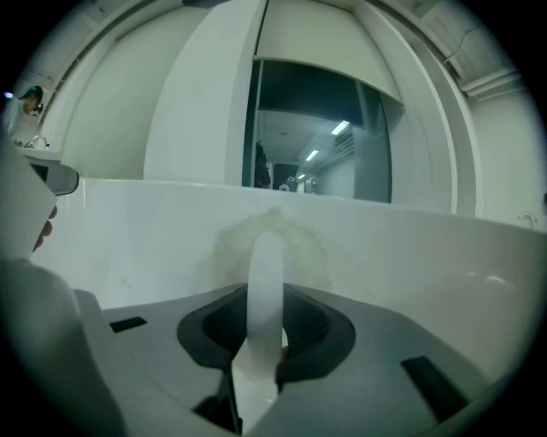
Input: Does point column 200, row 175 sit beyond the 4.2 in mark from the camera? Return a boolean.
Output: true
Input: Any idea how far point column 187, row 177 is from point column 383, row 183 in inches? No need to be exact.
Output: 41 in
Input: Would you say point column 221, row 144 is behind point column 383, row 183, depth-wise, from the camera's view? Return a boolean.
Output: false
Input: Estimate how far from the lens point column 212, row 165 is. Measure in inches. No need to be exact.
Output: 9 in
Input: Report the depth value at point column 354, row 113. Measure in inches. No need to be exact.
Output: 30 in
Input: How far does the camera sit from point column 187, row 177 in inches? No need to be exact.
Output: 9 in
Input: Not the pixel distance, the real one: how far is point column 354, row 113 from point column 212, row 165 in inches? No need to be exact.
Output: 47 in
